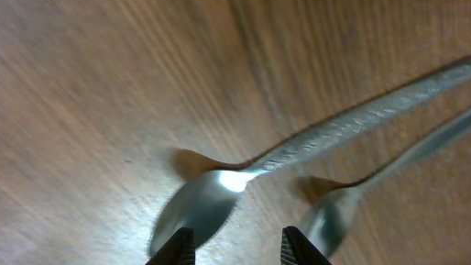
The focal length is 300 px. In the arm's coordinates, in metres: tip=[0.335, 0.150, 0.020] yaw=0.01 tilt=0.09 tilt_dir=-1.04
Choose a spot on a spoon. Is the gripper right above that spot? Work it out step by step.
Spoon: at (197, 210)
Spot straight below the gripper: (234, 184)
Offset right in the picture ≈ -0.015 m
Offset up in the picture ≈ -0.010 m
Picture right, in the arm's axes = (cos(yaw), sin(yaw)) = (cos(0.01), sin(0.01)) = (1.000, 0.010)
Picture up, in the arm's axes = (-sin(yaw), cos(yaw)) = (-0.010, 1.000)
Move = offset right * picture right + offset up * picture up = -0.015 * (1.000, 0.010) + (-0.010) * (-0.010, 1.000) = (-0.015, -0.010) m
Target = tip + move = (0.335, 0.150) + (-0.015, -0.010) = (0.320, 0.140) m
Distance to move = sqrt((-0.015)^2 + (-0.010)^2) = 0.018 m
Lined up (within 0.02 m)? 0.018 < 0.02, so yes
